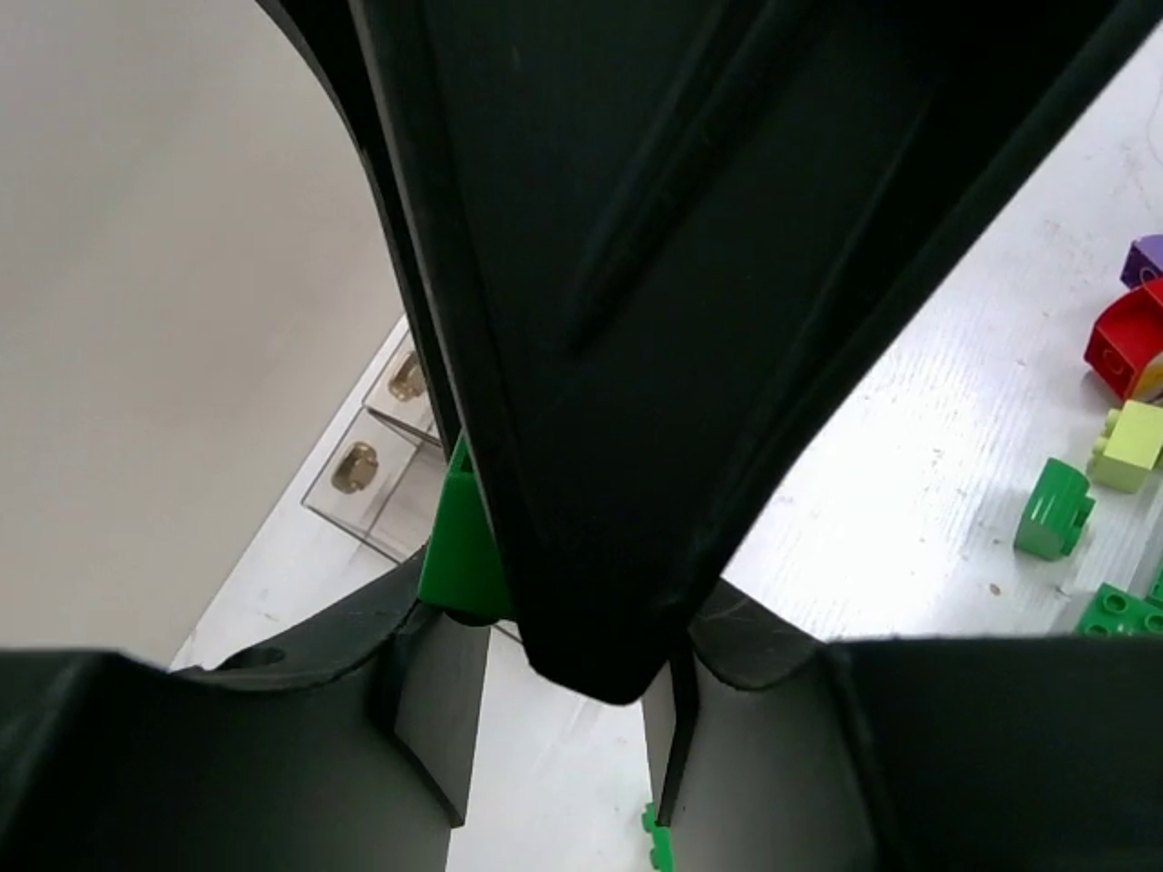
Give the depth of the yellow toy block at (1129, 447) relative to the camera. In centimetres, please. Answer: 32.4 cm.
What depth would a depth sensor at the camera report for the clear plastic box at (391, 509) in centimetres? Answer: 52.9 cm.
